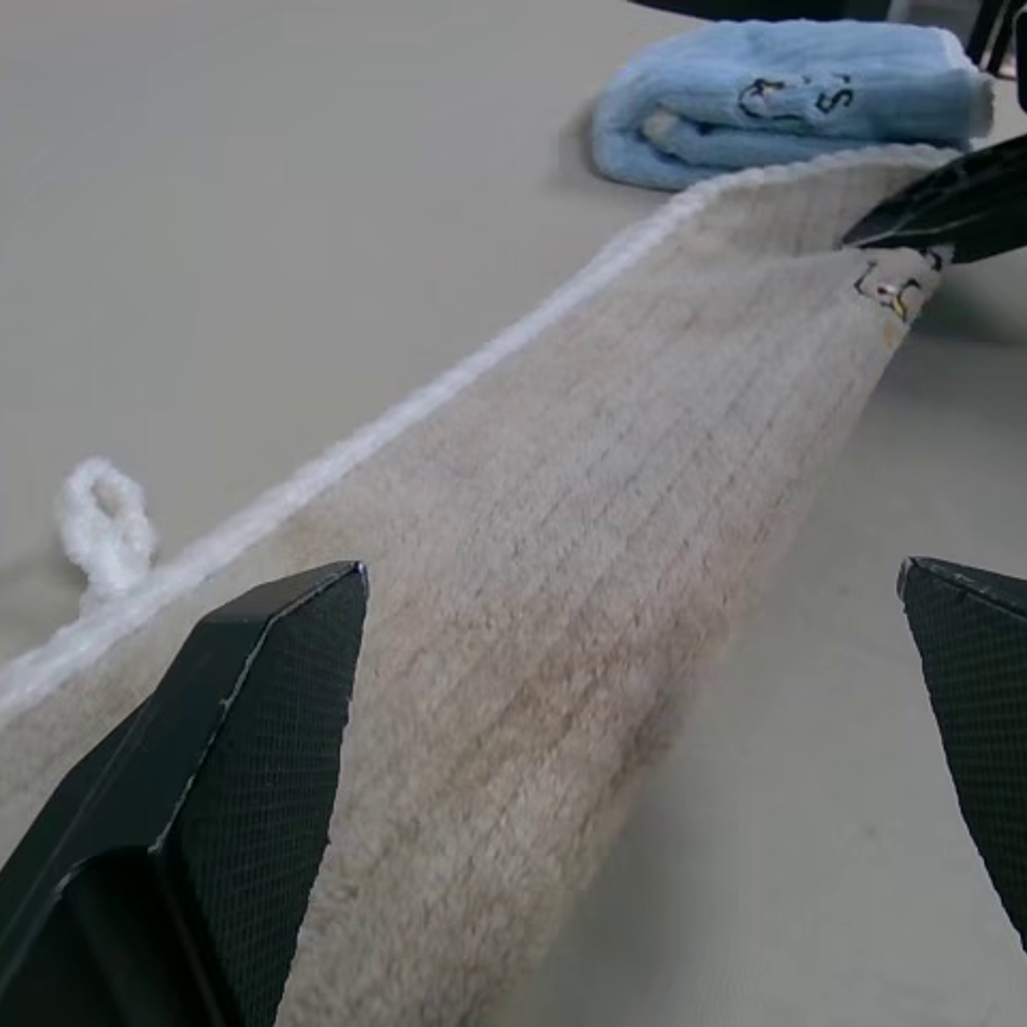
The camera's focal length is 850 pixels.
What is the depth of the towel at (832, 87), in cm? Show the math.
Actual size ≈ 14.5 cm
Opposite edges: (593, 121), (974, 67)
Size in the image = √((974 - 593)² + (121 - 67)²) = 385 px
Distance from the camera = focal length · actual size / size in the image = 850 · 14.5 / 385 = 32.0 cm
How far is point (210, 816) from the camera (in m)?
0.062
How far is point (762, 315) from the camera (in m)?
0.246
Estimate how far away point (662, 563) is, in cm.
16.2
